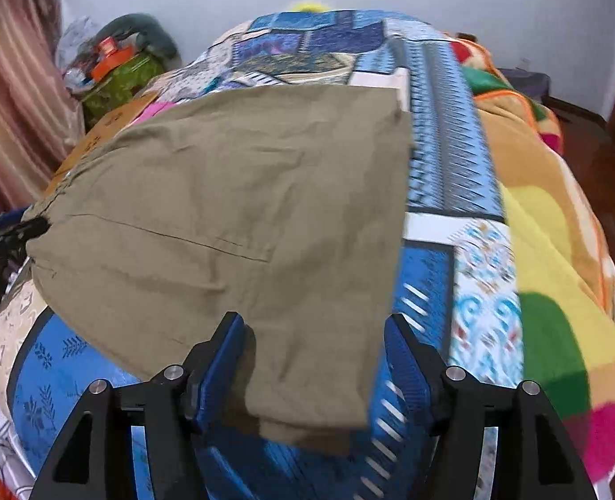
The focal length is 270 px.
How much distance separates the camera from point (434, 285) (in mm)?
153

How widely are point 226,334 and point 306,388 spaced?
0.156ft

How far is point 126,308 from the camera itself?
128 mm

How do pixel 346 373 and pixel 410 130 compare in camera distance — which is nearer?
pixel 346 373

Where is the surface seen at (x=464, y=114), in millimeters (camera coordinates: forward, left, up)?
(246, -177, 154)

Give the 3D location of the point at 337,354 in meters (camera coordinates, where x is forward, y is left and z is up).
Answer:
(0.127, -0.014, -0.051)

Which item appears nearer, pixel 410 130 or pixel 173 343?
pixel 173 343

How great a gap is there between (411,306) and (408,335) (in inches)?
2.36

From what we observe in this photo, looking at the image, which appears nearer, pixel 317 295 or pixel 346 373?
pixel 346 373

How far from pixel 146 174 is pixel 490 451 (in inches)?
11.34

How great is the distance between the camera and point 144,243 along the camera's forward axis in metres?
0.154

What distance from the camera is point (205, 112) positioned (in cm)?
25.8

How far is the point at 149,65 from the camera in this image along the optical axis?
121.4cm

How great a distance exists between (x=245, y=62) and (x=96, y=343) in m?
0.448

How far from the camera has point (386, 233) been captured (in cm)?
17.4

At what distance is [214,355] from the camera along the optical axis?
0.084 metres

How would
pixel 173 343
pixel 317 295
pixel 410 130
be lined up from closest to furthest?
pixel 173 343 < pixel 317 295 < pixel 410 130

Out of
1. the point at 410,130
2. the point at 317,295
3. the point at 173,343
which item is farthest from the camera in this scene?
the point at 410,130

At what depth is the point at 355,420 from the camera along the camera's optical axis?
0.349 ft

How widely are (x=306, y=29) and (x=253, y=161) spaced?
628 millimetres

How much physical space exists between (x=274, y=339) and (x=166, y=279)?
7.0 cm

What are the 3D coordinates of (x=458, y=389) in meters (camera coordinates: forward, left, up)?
(0.063, -0.043, -0.040)

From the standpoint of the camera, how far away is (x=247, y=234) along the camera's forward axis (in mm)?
162
